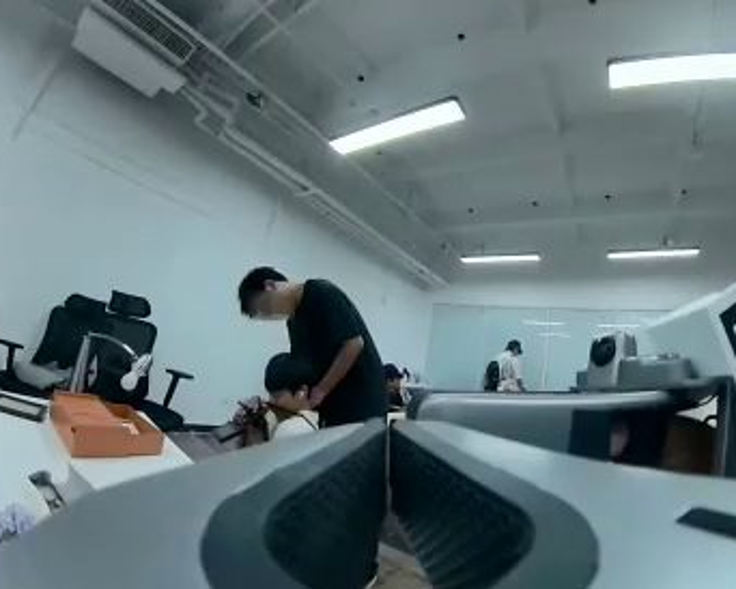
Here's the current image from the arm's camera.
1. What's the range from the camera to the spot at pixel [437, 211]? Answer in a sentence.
The distance between the lens and the spot at pixel [437, 211] is 5.486 m.
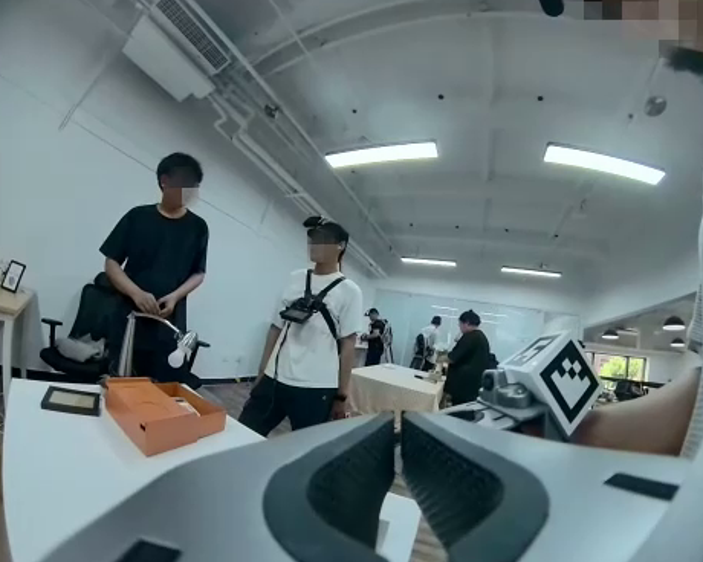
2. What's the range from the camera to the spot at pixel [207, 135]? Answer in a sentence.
The distance between the lens and the spot at pixel [207, 135] is 2.386 m.
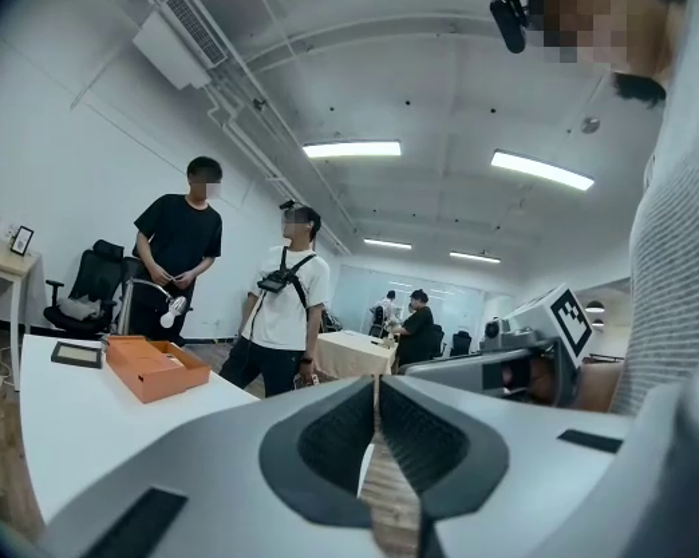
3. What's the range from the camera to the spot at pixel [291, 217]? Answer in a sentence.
The distance between the lens and the spot at pixel [291, 217] is 1.114 m.
